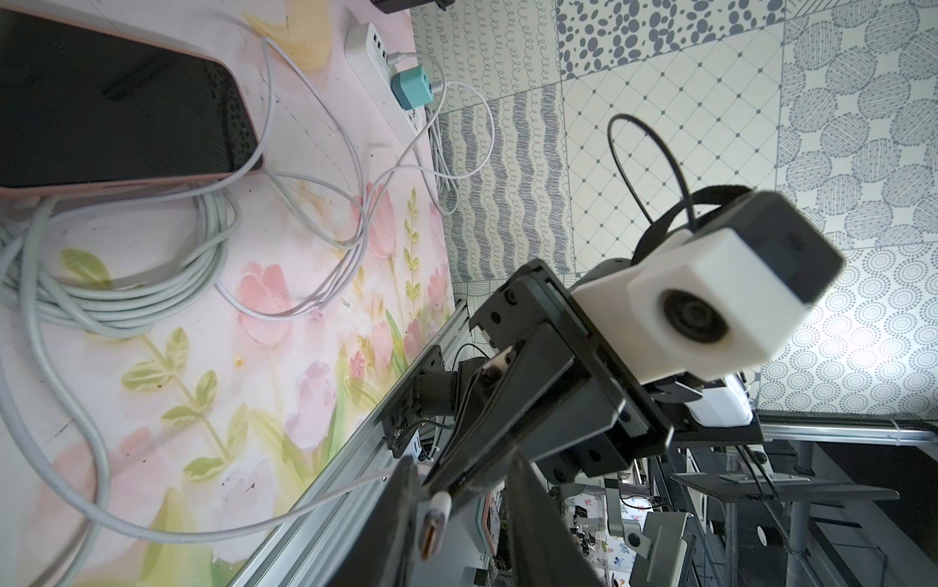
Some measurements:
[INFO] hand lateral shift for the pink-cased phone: left 0.183 metres
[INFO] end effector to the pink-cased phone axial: 0.106 metres
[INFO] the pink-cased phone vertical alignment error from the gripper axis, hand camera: up 0.054 metres
